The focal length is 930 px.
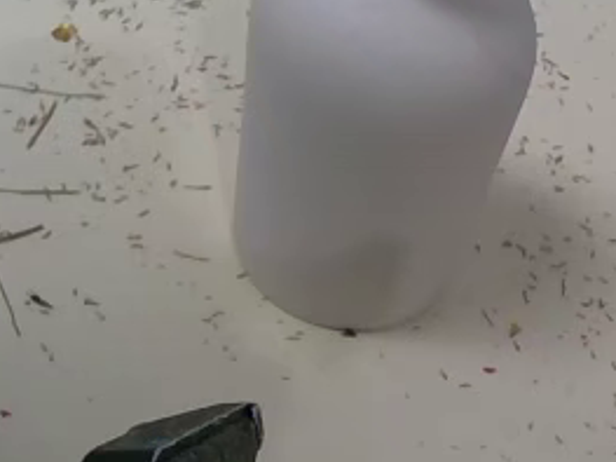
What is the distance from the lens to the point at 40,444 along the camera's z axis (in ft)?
0.872

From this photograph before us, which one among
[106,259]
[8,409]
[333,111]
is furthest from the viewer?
[106,259]

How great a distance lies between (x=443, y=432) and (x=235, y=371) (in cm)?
6.7

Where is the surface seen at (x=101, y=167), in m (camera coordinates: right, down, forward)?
(-0.067, -0.020, 0.330)

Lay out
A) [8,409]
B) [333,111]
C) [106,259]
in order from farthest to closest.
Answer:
[106,259] → [8,409] → [333,111]

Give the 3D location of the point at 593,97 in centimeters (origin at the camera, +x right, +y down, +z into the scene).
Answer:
(12.4, -5.9, 39.6)

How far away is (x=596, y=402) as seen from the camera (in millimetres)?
299

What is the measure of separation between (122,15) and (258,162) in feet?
0.439

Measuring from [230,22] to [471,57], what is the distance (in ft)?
0.596

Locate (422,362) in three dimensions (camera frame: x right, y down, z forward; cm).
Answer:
(3.8, 4.3, 30.0)

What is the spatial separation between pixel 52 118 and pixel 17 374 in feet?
0.329

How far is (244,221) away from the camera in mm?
298

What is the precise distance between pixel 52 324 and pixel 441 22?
0.148 metres

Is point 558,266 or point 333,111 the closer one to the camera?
point 333,111

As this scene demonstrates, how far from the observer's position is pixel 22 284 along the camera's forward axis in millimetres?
297

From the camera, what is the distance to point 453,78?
0.222m

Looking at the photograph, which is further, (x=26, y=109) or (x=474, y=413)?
(x=26, y=109)

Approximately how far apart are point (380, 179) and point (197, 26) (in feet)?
0.539

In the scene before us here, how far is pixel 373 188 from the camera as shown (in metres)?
0.245

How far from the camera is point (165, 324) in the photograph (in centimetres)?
29.5

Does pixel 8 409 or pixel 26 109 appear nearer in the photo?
pixel 8 409

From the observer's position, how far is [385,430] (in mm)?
282

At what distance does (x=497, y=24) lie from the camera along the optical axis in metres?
0.224
